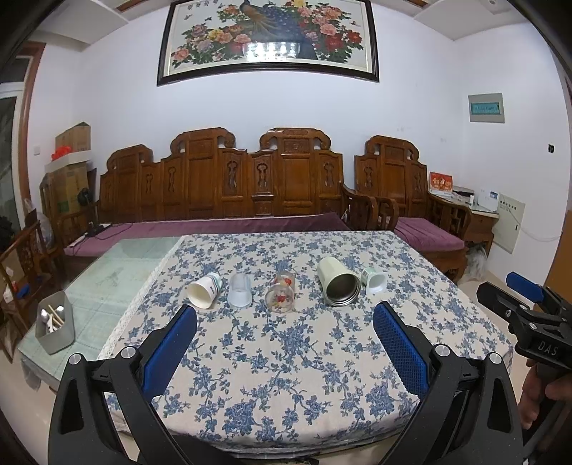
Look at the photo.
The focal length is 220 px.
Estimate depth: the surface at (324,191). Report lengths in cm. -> 157.5 cm
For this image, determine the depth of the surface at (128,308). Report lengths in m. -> 0.460 m
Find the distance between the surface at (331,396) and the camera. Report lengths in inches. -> 11.6 in
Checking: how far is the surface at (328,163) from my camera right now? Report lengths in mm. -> 1540 mm
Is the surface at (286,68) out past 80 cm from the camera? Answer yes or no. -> yes
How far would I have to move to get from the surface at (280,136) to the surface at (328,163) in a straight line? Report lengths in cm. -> 40.8 cm
